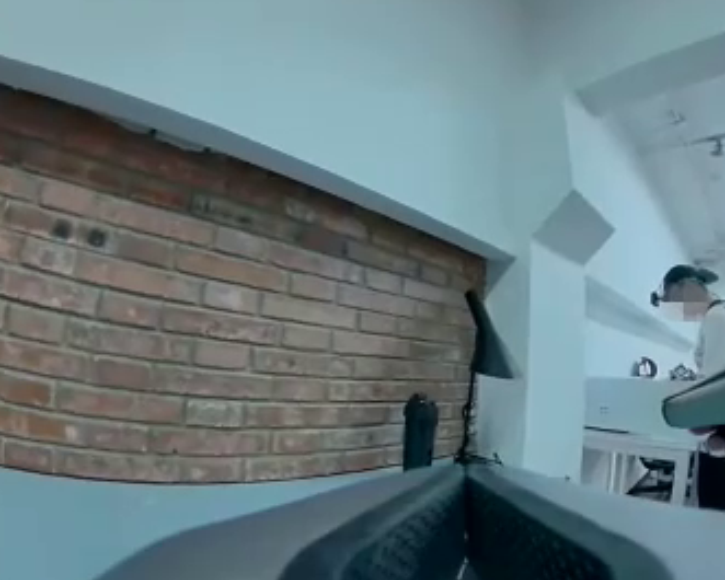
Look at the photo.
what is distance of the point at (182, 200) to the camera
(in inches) 26.5 in.
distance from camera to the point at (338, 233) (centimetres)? That's 84.4 cm.
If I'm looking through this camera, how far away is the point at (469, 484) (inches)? It's roughly 3.7 in from the lens.
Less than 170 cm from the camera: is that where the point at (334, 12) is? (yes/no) Yes
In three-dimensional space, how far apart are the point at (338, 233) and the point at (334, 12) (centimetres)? approx 57.7 cm
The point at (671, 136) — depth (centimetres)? Maybe 192.5 cm.
